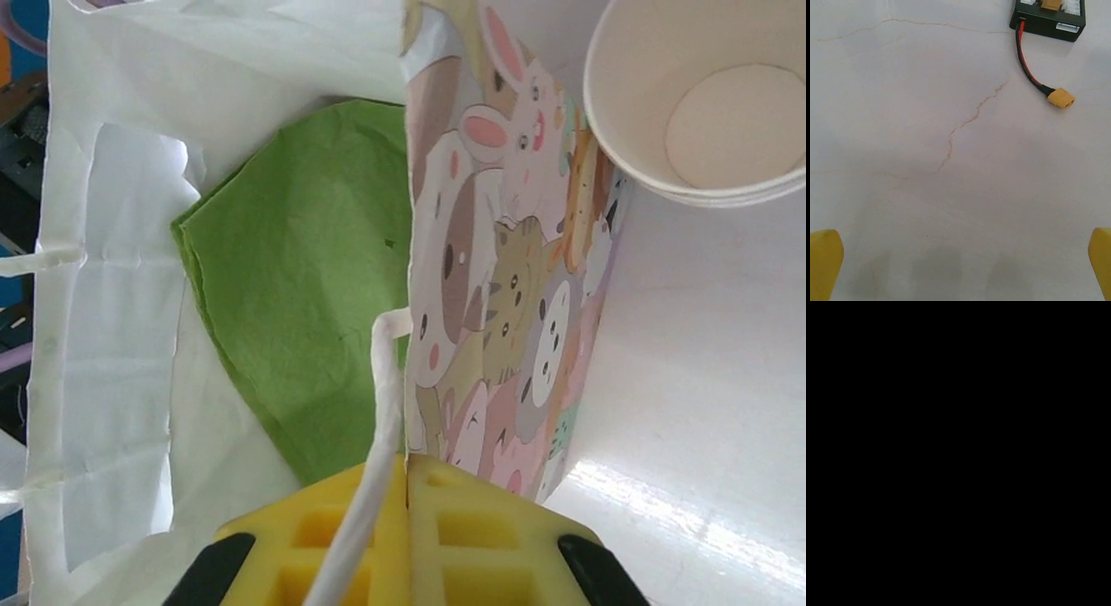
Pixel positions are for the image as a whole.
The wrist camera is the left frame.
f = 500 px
Measured from the camera, the lidless white cup at column 718, row 113 is 25.5 cm away.
Measured from the camera, the spot at column 98, row 347 is 22.3 cm away.
Measured from the camera, the spot at column 764, row 494 is 26.8 cm away.
Measured from the camera, the spot at column 686, row 298 is 28.5 cm away.
Measured from the camera, the spot at column 688, row 168 is 26.5 cm away.
